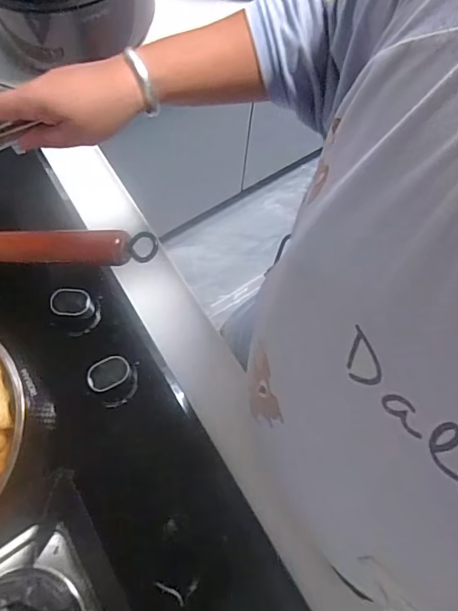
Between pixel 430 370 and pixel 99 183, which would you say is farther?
pixel 99 183

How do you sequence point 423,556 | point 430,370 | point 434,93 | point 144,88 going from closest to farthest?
point 434,93 → point 430,370 → point 423,556 → point 144,88

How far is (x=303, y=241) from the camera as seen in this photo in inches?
11.26

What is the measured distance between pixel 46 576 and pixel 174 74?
0.492 meters

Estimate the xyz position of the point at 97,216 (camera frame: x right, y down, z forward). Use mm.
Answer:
(-183, -130, 642)

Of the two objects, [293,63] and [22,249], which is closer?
[293,63]

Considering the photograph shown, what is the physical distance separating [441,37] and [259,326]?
241mm

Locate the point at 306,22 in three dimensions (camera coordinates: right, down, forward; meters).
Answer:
(0.063, -0.232, 0.361)

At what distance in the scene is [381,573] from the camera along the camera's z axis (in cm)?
33.2

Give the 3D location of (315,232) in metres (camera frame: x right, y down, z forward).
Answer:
(0.049, -0.045, 0.275)

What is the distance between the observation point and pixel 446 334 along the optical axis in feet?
0.742

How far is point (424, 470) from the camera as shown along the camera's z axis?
0.264 m

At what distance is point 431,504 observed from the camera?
0.266m

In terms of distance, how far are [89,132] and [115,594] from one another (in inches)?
18.01

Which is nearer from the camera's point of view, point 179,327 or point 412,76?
point 412,76

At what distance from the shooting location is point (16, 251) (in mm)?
438

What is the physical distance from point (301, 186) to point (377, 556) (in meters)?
1.403

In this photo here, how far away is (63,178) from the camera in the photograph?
0.627 metres

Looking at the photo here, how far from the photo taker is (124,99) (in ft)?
1.178

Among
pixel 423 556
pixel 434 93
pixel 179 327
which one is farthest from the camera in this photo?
pixel 179 327

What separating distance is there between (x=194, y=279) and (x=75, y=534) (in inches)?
40.01

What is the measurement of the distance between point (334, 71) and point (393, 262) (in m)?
0.231

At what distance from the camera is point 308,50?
1.202 ft
